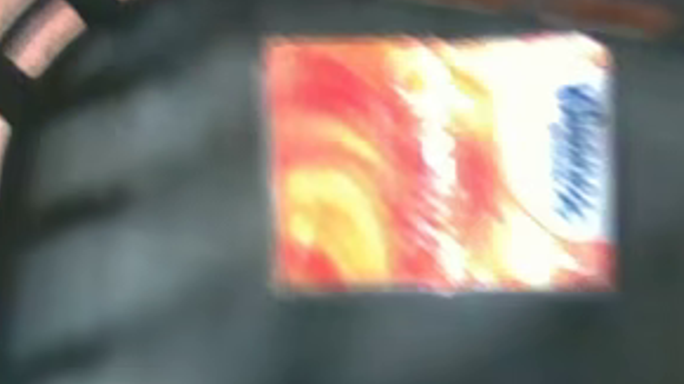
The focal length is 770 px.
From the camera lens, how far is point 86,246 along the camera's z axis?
0.173m

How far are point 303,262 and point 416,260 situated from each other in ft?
0.077

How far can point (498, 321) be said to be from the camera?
18.9 centimetres

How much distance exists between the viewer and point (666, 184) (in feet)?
0.642

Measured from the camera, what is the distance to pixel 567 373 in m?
0.190

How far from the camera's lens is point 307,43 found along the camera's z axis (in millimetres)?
167

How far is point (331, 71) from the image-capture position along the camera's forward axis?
0.164 metres

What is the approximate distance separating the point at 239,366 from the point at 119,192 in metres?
0.050

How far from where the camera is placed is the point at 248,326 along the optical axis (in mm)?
180

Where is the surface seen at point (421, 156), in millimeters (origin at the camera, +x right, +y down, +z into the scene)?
(16, -7, 162)

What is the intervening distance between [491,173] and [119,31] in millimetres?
86

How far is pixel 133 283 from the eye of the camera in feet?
0.576

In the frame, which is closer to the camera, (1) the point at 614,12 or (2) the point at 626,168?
(1) the point at 614,12

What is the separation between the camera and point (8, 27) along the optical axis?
13.6cm

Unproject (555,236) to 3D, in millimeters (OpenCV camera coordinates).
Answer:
(44, 10, 164)

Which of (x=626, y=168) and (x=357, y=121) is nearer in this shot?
(x=357, y=121)

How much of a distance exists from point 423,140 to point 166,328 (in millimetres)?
74

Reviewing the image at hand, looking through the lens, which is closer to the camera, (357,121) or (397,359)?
(357,121)

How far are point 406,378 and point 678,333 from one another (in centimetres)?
6.9

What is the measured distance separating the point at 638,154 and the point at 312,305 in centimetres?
8.7

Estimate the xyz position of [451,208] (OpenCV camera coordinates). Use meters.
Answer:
(0.022, 0.004, 0.162)
